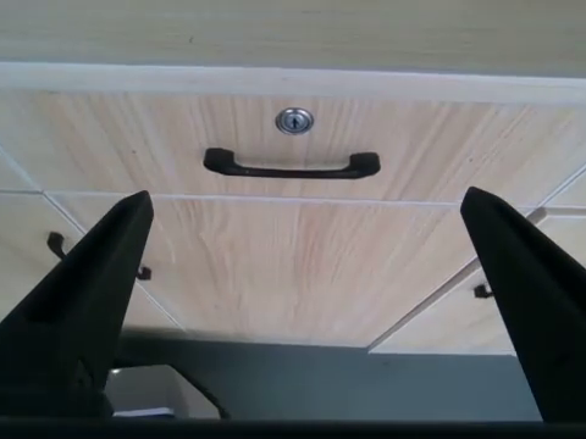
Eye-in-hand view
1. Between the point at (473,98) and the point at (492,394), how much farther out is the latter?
It's 78.7 centimeters farther away.
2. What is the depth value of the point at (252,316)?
Roughly 81.7 centimeters from the viewpoint.
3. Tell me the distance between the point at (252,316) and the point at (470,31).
They're about 67.3 centimeters apart.
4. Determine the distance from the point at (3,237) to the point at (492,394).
I'd say 112.0 centimeters.
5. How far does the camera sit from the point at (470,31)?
Roughly 25.9 centimeters.
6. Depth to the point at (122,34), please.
23.4 centimeters, roughly.
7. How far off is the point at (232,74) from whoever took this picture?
Approximately 23.3 centimeters.
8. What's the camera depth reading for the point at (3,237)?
Close to 46.3 centimeters.
